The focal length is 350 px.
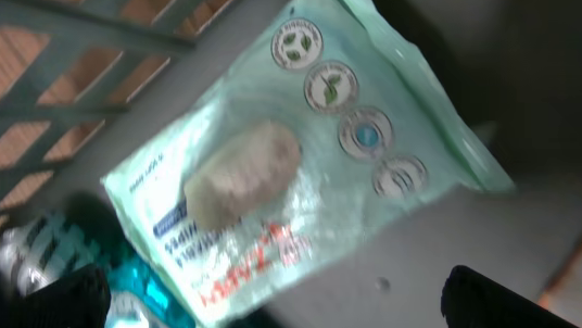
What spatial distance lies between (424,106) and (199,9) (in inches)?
2.61

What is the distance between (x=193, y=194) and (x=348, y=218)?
46 mm

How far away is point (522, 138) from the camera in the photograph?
11.8cm

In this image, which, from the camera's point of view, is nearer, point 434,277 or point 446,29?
point 446,29

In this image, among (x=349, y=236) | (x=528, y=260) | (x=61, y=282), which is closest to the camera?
(x=61, y=282)

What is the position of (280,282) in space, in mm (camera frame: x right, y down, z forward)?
(-3, 36, 106)

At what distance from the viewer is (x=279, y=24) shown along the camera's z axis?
0.308 feet

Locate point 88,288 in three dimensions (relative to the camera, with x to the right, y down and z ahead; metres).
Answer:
(-0.052, 0.032, 0.088)

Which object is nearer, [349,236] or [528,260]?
[349,236]

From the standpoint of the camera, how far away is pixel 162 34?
0.311 feet

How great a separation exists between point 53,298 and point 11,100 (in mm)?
47

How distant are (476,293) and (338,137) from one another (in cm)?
5.0

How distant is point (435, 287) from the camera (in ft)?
0.450

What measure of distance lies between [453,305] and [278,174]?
5.8 centimetres

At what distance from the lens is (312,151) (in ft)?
0.312

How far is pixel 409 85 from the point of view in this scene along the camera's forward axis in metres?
0.095

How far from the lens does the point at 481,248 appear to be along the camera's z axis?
130 mm

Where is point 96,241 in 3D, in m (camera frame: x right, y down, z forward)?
(-0.084, 0.033, 0.147)

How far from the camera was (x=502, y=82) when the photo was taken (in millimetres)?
115

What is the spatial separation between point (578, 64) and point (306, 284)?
4.70 inches

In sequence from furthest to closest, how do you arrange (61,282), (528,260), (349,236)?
(528,260) → (349,236) → (61,282)

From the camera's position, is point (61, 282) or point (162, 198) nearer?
point (61, 282)

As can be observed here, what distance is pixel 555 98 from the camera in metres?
0.113
